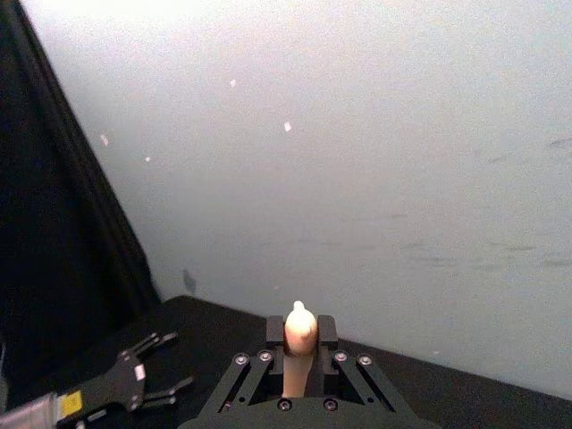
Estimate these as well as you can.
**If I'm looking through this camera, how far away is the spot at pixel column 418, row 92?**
36.0 centimetres

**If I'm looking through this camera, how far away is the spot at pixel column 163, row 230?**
88.1 centimetres

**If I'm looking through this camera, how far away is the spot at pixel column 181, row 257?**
87.2 centimetres

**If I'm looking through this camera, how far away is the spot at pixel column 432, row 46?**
33.5 centimetres

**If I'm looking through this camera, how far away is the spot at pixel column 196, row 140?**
64.2 centimetres

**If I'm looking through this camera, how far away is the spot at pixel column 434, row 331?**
46.4 centimetres

